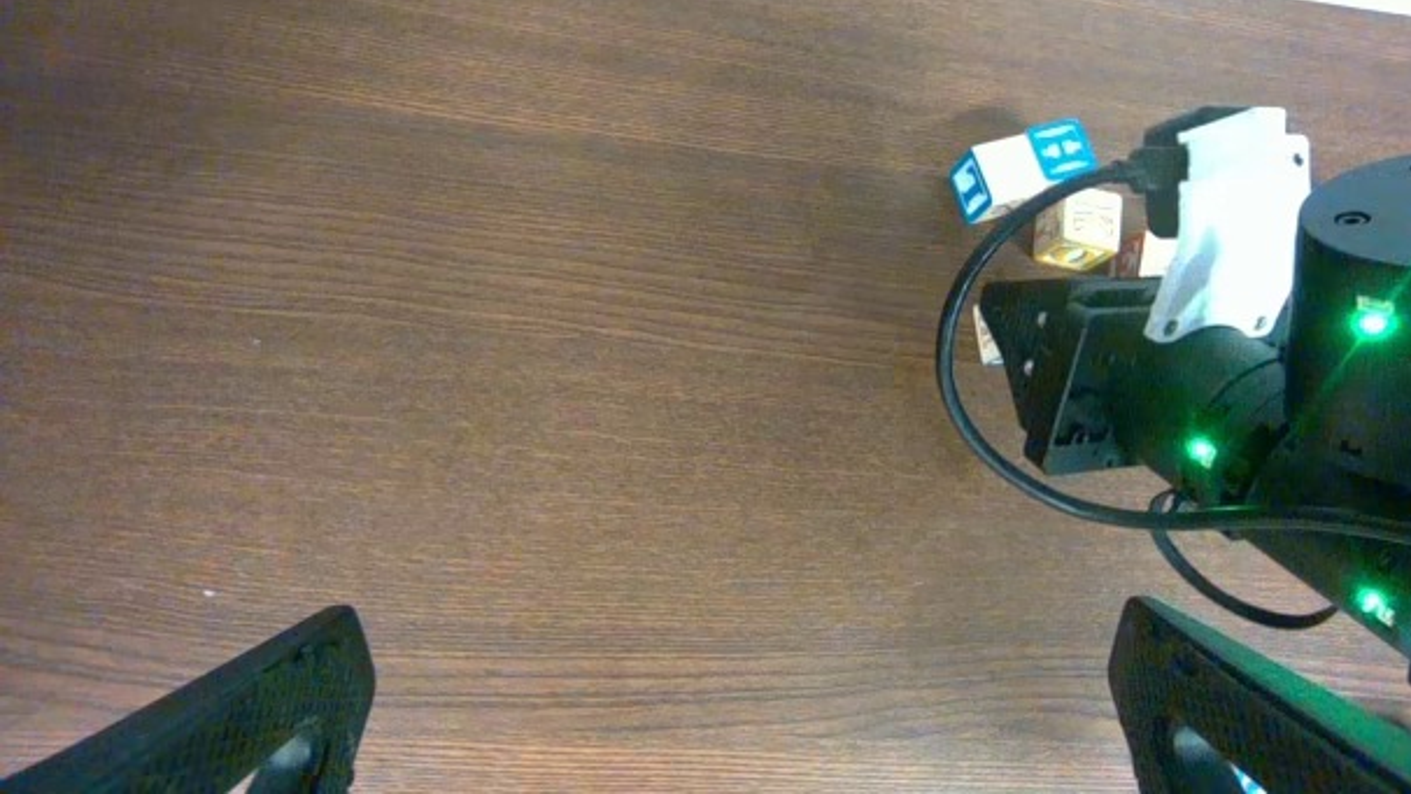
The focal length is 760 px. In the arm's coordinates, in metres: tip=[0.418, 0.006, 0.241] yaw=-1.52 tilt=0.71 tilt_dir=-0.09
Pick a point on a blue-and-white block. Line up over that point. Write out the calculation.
Blue-and-white block: pixel (1011, 166)
Where the gripper would land: (674, 586)
Offset right in the image ≈ 0.156 m
Offset up in the image ≈ 0.202 m
Image right, in the arm's axes = (cos(yaw), sin(yaw)) = (cos(-1.52), sin(-1.52)) = (0.051, -0.999)
Image up, in the arm's axes = (-sin(yaw), cos(yaw)) = (0.999, 0.051)
Move = offset right × image right + offset up × image up = 0.156 × (0.051, -0.999) + 0.202 × (0.999, 0.051) = (0.210, -0.146) m
Goal = tip + move = (0.418, 0.006) + (0.210, -0.146) = (0.628, -0.140) m
Length of the move = √(0.210² + (-0.146)²) = 0.256 m
Lined up to begin with (within 0.02 m)? 0.256 ≥ 0.02, so no
